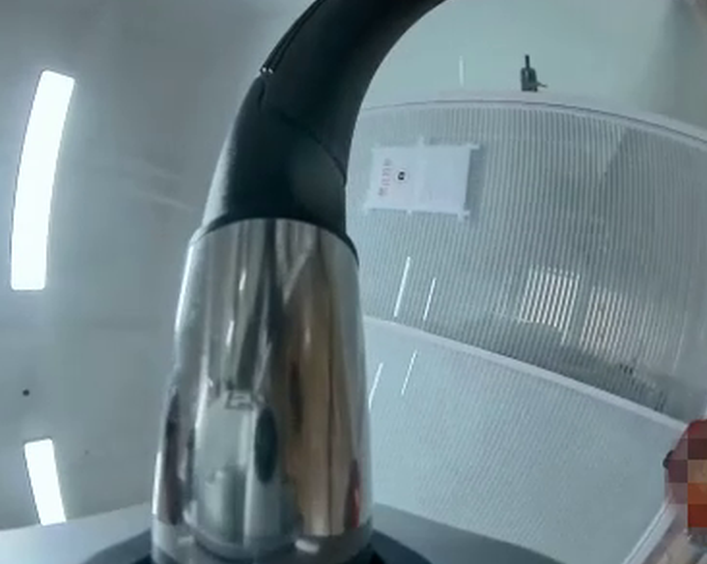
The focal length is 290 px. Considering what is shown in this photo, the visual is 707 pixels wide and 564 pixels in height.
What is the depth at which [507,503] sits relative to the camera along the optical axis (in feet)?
3.32

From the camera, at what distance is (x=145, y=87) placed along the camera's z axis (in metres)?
1.95

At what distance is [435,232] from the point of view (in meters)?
1.36

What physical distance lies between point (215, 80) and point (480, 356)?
3.06 metres

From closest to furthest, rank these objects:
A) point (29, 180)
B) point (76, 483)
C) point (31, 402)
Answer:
point (29, 180)
point (31, 402)
point (76, 483)

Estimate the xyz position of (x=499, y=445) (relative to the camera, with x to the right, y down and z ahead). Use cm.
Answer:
(63.4, 62.3, 108.2)

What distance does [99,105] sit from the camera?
5.432ft

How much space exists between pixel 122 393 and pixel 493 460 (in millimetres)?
2908

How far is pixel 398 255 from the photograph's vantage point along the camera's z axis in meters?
1.41

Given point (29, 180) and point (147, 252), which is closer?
point (29, 180)

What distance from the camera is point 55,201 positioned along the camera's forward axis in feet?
4.81

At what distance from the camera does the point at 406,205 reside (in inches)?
56.31

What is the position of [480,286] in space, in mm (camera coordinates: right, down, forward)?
(525, 8, 1246)

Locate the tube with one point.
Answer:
(263, 383)

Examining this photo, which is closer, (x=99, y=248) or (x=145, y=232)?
(x=99, y=248)

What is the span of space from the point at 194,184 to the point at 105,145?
0.82 meters

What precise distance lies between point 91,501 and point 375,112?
4116 millimetres

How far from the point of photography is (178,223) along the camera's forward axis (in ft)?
7.75
